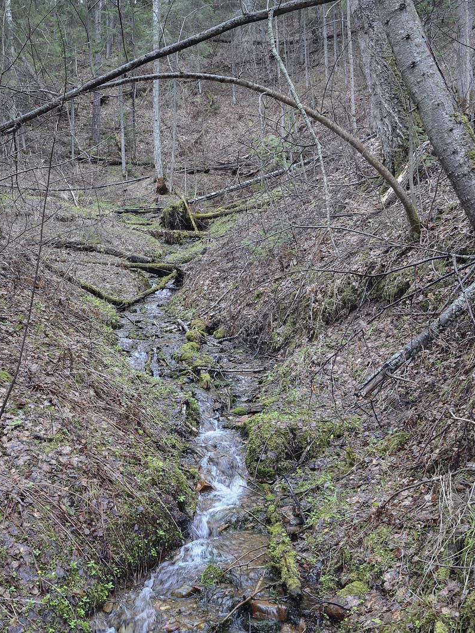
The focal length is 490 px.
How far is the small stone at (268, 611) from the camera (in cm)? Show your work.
Endpoints: (250, 608), (287, 612)
Physical size ≈ 30.5 cm
Apparent size = √((287 − 250)² + (612 − 608)²) = 37 px
Distance = focal length × physical size ÷ apparent size = 490 × 30.5 ÷ 37 = 403.9 cm
